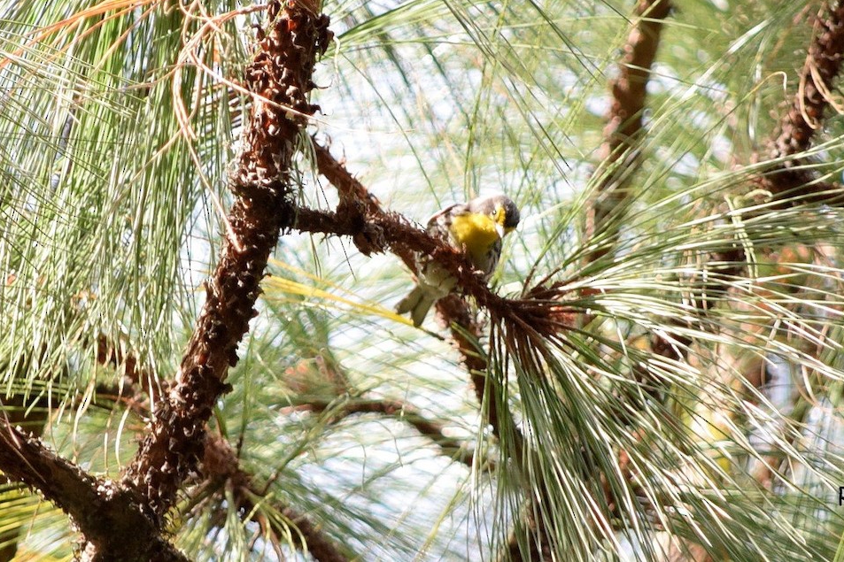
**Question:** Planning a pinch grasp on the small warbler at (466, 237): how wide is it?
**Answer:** Probably around 0.057 m.

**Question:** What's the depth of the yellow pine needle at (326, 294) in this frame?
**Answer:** Looks like 0.996 m.

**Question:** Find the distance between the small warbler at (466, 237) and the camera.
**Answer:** It's about 1.123 m away.

